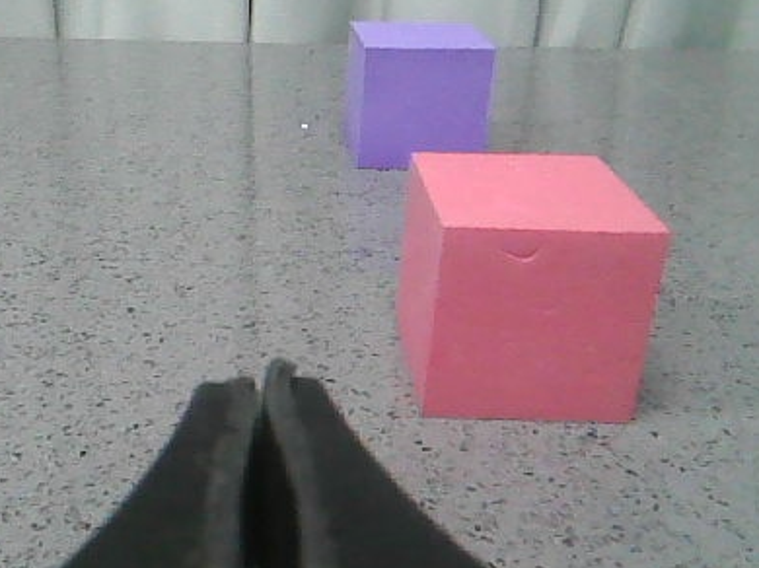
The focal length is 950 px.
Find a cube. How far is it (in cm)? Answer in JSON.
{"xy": [534, 253], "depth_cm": 25.1}
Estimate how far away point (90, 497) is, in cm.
23.8
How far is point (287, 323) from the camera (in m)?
0.320
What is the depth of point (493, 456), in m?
0.256
